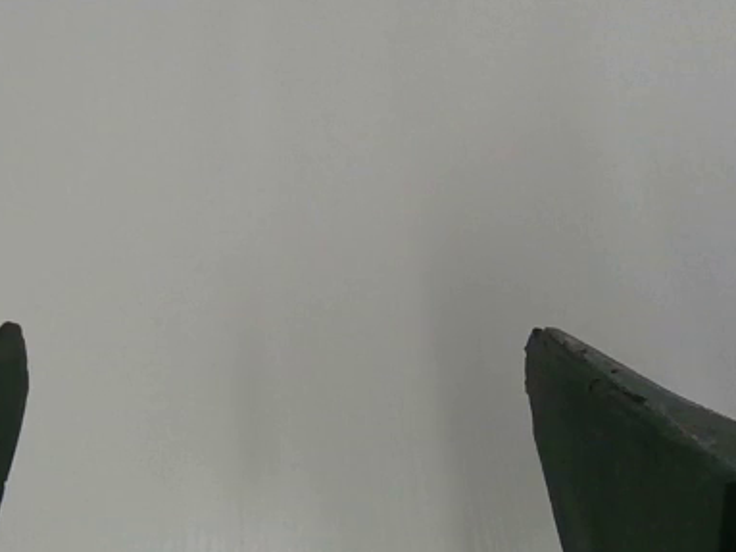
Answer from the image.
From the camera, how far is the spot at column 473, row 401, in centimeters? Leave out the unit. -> 27.0
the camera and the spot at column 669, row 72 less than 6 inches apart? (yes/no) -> No
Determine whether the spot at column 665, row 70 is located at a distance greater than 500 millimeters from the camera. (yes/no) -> No
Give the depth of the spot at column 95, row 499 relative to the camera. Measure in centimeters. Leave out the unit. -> 31.9
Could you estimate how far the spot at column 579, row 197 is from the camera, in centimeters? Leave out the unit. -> 27.2
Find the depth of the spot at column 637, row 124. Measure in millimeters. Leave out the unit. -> 270
